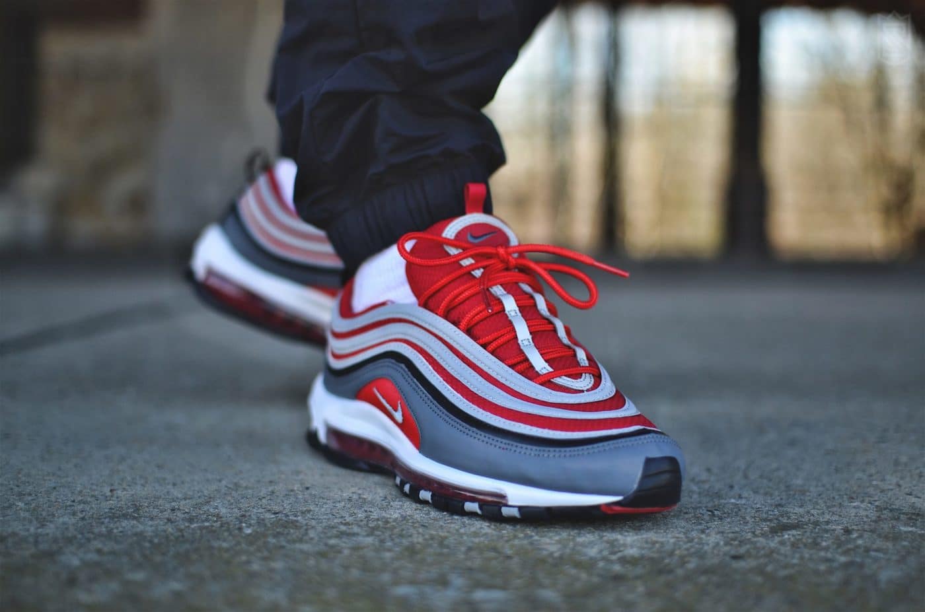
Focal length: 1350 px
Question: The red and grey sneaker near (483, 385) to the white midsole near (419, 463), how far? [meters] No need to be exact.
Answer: around 0.06 m

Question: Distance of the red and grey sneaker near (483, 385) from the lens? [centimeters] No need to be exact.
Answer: around 80 cm

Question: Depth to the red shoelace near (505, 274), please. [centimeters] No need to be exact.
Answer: around 84 cm

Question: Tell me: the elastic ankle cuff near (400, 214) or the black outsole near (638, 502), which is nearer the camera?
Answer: the black outsole

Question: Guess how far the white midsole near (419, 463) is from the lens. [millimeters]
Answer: around 805 mm

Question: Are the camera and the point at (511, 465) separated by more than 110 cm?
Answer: no

